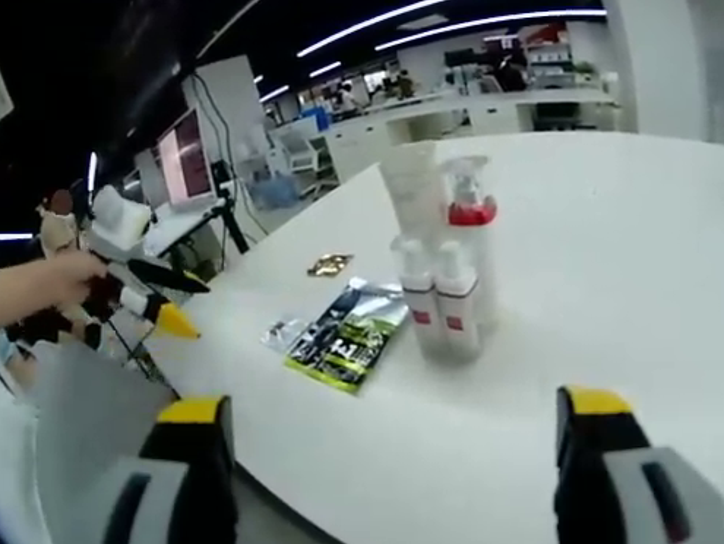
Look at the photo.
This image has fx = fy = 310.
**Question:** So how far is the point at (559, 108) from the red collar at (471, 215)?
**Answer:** approx 302.6 cm

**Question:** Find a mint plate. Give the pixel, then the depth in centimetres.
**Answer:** I can't spot any mint plate.

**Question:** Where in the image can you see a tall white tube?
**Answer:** (411, 187)

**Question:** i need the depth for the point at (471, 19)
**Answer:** Maybe 372.7 cm.

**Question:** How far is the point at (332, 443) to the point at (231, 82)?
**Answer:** 534.3 cm or so.

